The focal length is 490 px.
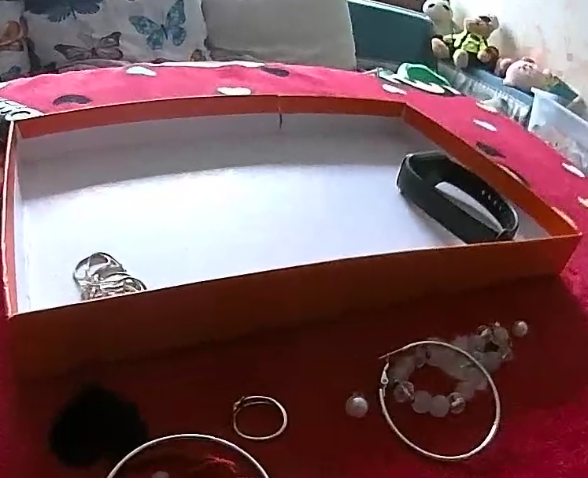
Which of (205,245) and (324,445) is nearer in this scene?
(324,445)

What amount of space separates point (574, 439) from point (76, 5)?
171.5cm

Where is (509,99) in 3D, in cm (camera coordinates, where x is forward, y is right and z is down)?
(174.5, 86.2, -59.2)

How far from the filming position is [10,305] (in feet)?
0.443

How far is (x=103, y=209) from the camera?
0.235 metres

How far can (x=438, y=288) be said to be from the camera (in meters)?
0.219

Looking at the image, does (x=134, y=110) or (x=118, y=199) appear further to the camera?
(x=134, y=110)

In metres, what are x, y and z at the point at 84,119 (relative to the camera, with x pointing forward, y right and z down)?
(0.284, -0.127, -0.082)

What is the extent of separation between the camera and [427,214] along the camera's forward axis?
0.281 metres

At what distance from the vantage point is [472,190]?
0.318 meters

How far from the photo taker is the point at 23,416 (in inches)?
5.16

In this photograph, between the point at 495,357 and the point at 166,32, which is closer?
the point at 495,357

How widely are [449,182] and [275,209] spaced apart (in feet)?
0.458

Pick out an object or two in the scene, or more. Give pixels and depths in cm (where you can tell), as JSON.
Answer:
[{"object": "black wristband", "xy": [456, 194]}, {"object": "orange box", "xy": [267, 296], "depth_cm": 17.1}]

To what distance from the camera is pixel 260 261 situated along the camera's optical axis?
0.219 meters

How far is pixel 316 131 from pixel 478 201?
12.8 cm

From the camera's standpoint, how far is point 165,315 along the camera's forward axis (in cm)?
15.5

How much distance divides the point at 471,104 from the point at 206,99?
44.8cm
